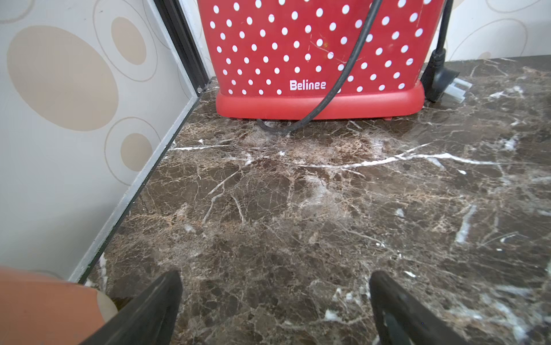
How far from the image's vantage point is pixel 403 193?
191 mm

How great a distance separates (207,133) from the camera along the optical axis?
11.54 inches

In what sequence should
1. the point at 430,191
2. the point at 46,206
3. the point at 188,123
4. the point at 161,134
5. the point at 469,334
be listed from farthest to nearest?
the point at 161,134, the point at 188,123, the point at 46,206, the point at 430,191, the point at 469,334

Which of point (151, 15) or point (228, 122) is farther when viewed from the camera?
point (151, 15)

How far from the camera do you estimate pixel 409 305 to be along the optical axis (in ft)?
0.233

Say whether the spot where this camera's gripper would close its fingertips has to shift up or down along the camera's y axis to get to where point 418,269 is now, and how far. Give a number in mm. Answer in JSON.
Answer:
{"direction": "down", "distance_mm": 22}

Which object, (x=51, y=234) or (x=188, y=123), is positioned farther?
(x=188, y=123)

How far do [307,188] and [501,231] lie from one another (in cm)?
16.2

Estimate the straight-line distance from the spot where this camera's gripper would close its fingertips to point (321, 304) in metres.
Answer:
0.078

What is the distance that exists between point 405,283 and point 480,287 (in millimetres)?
51

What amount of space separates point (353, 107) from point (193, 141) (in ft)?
0.735

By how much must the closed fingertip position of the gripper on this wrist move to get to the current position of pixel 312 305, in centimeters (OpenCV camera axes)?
(3.0, 4.6, 5.3)

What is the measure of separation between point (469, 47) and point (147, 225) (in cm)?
55.5

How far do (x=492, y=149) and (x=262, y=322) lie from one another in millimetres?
281

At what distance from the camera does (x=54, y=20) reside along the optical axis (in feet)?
0.702

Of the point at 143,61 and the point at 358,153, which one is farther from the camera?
the point at 143,61

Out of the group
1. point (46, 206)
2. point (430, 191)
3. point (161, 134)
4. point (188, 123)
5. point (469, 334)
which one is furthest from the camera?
point (161, 134)

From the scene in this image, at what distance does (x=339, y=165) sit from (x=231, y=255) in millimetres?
147

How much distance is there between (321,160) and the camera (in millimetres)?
231

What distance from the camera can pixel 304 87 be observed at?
235 mm

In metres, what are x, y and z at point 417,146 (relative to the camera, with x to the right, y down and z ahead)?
(0.166, -0.027, 0.223)

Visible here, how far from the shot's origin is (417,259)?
0.156m

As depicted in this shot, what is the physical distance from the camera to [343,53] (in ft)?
0.668

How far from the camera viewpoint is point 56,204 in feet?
0.715

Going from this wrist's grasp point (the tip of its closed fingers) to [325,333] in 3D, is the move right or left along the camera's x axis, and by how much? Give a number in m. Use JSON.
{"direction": "right", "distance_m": 0.037}

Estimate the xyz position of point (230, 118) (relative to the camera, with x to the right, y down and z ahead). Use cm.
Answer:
(-6.8, -7.9, 30.7)

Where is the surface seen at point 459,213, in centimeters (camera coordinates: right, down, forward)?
(16.7, 3.5, 17.3)
